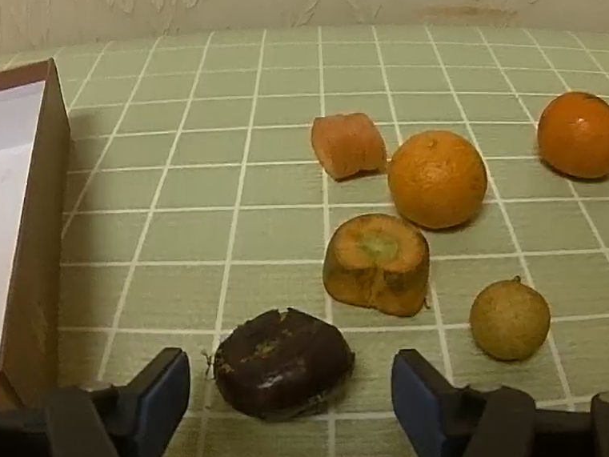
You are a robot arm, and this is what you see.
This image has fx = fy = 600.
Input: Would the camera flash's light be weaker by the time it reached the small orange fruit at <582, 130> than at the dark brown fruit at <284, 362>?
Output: yes
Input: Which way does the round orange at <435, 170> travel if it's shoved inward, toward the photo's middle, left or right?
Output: left
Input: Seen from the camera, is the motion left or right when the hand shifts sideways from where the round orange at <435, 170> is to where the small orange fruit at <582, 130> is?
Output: right
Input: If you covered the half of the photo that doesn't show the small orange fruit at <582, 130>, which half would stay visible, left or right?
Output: right
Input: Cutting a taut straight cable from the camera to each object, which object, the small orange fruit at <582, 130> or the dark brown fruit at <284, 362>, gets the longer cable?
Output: the small orange fruit
